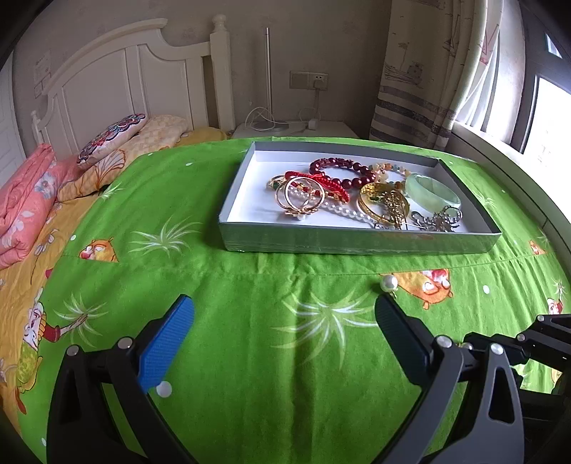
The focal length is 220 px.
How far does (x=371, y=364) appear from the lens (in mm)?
114

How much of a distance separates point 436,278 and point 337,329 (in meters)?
0.105

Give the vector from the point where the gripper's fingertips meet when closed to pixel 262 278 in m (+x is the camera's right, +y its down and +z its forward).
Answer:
(-0.017, -0.002, 0.032)

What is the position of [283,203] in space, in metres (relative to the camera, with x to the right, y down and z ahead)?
(-0.001, -0.032, 0.223)

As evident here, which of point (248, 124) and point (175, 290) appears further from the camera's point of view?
point (248, 124)

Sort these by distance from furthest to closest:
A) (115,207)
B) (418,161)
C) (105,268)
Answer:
1. (418,161)
2. (115,207)
3. (105,268)

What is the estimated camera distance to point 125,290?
0.148 metres

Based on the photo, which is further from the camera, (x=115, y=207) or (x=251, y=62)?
(x=251, y=62)

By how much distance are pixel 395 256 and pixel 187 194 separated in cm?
23.4

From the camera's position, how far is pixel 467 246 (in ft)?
0.540

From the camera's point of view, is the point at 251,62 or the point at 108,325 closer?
the point at 108,325

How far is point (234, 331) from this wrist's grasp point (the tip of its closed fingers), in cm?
4.3

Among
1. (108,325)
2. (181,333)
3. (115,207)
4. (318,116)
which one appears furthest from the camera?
(318,116)

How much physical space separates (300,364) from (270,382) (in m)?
0.022

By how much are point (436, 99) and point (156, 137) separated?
102.8cm

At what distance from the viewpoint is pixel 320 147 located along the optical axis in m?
0.282

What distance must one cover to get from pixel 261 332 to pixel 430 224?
193 mm

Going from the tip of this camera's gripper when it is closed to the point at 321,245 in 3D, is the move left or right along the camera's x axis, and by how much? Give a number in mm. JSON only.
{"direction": "right", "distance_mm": 29}

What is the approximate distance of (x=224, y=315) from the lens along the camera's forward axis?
0.140 metres

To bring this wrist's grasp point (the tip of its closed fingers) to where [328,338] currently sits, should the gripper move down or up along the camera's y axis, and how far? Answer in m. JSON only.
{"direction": "down", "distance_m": 0.032}

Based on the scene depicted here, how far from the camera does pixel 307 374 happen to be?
112mm

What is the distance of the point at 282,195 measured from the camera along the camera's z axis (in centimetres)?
23.3

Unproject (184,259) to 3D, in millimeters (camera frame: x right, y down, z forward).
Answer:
(-85, 21, 174)

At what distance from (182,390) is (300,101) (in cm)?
107.2

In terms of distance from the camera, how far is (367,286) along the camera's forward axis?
0.157m

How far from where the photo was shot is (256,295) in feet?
0.498

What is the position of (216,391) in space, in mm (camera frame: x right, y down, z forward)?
(-41, 94, 103)
